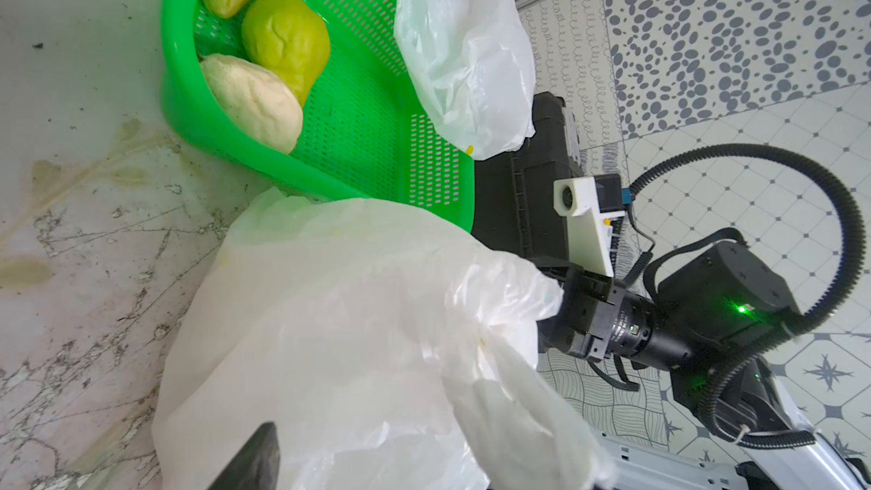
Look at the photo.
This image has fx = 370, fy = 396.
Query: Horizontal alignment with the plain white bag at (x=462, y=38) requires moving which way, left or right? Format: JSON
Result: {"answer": "right"}
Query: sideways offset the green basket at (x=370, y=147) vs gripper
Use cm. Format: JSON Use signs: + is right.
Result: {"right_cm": -2.9}
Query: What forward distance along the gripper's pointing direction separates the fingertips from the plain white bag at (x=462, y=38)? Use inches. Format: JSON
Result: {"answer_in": 16.9}
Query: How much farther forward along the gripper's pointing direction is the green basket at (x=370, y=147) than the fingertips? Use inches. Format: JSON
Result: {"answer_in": 15.7}
